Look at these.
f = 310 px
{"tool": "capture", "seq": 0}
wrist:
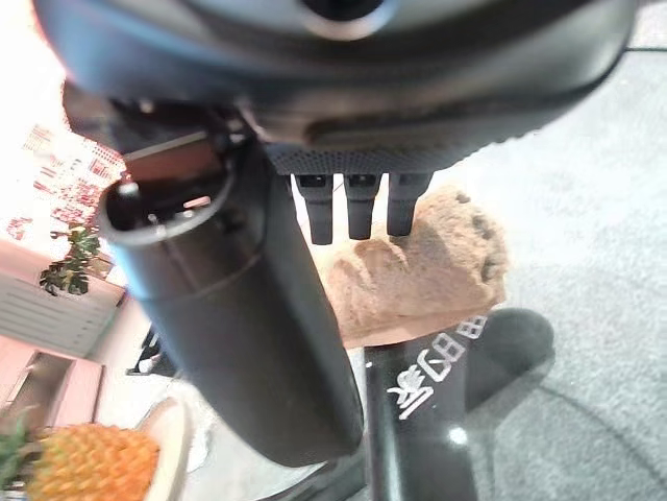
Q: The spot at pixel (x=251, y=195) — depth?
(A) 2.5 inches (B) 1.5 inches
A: (A) 2.5 inches
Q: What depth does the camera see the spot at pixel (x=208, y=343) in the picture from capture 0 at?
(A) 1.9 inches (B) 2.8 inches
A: (B) 2.8 inches
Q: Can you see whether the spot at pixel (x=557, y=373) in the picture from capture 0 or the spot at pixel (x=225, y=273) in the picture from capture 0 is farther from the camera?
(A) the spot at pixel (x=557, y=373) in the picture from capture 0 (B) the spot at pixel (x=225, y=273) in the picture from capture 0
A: (A) the spot at pixel (x=557, y=373) in the picture from capture 0
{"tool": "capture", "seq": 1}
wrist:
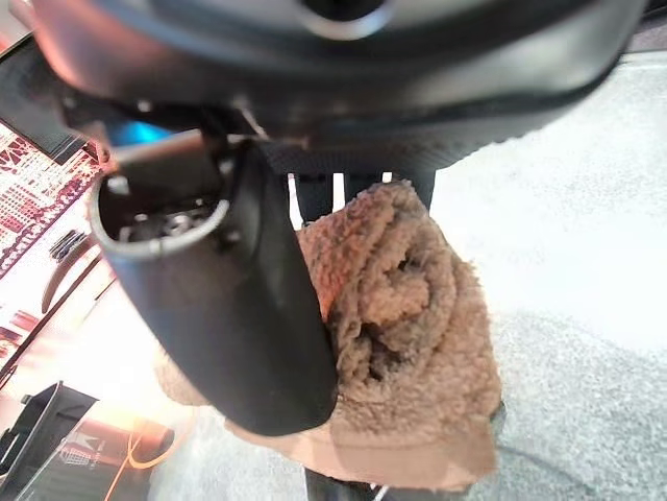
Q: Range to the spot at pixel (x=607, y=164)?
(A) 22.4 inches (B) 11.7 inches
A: (A) 22.4 inches
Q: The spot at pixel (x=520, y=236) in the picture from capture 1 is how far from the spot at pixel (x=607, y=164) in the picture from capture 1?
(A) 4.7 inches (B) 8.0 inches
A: (B) 8.0 inches
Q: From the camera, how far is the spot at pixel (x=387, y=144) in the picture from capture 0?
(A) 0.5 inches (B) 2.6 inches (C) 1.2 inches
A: (B) 2.6 inches
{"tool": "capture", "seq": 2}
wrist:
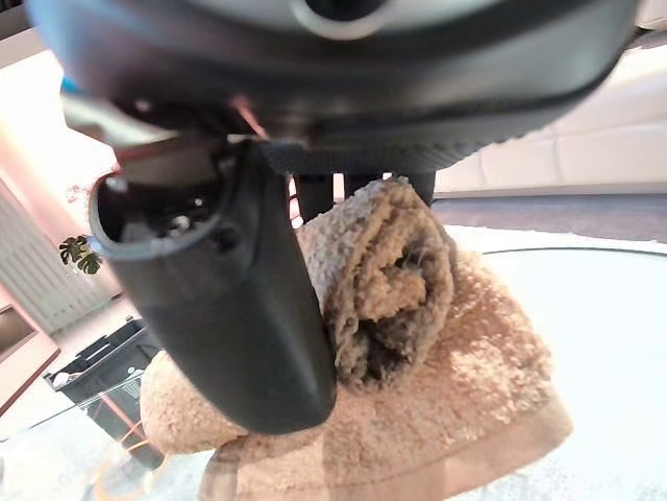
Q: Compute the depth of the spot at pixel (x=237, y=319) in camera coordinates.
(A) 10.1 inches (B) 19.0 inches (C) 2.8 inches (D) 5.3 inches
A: (C) 2.8 inches
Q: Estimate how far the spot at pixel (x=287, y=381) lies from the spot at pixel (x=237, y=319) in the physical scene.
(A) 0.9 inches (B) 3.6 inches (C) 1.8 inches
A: (A) 0.9 inches
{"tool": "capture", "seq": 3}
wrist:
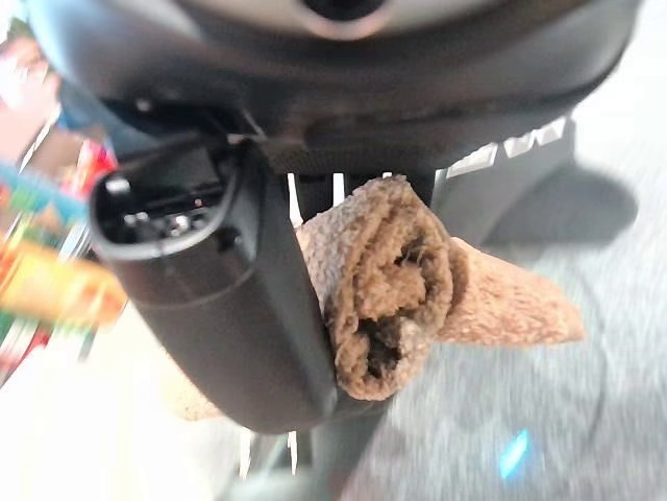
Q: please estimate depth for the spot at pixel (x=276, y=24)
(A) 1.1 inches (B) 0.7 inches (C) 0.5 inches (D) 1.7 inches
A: (D) 1.7 inches
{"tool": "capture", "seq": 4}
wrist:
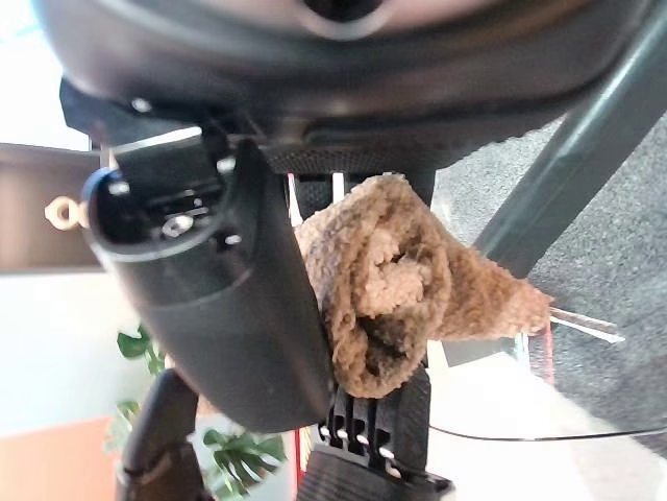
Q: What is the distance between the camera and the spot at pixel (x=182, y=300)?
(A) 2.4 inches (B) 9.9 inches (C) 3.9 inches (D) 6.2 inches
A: (A) 2.4 inches
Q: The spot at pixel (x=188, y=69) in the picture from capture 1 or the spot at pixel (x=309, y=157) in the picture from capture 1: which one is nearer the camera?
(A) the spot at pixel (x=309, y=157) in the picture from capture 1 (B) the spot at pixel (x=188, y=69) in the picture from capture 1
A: (B) the spot at pixel (x=188, y=69) in the picture from capture 1
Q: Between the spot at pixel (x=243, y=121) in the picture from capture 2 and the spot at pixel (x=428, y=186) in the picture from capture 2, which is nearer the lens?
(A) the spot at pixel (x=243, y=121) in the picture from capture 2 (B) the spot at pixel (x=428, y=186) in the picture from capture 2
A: (A) the spot at pixel (x=243, y=121) in the picture from capture 2
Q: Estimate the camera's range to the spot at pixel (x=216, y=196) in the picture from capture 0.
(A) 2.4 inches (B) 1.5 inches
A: (A) 2.4 inches
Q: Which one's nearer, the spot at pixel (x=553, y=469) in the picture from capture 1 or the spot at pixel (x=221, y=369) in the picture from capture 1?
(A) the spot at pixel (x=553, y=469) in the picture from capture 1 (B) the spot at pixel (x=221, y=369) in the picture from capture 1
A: (B) the spot at pixel (x=221, y=369) in the picture from capture 1
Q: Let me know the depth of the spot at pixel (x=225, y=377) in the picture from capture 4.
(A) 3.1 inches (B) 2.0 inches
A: (A) 3.1 inches
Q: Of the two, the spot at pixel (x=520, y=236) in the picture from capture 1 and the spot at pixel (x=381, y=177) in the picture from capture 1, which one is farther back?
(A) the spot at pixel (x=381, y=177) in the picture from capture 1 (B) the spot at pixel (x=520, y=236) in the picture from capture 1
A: (B) the spot at pixel (x=520, y=236) in the picture from capture 1
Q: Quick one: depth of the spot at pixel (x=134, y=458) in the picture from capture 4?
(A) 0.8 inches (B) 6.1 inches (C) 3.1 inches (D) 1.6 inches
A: (B) 6.1 inches
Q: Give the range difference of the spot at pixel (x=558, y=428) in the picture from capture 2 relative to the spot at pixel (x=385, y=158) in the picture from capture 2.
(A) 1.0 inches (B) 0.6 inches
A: (A) 1.0 inches
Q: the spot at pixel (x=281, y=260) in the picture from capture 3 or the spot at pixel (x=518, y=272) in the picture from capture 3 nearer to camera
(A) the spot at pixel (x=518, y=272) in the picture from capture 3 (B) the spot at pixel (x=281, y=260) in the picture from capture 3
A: (B) the spot at pixel (x=281, y=260) in the picture from capture 3
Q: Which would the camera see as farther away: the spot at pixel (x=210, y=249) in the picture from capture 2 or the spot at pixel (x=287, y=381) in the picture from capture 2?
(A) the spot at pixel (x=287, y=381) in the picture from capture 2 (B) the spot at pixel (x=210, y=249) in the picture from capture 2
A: (A) the spot at pixel (x=287, y=381) in the picture from capture 2
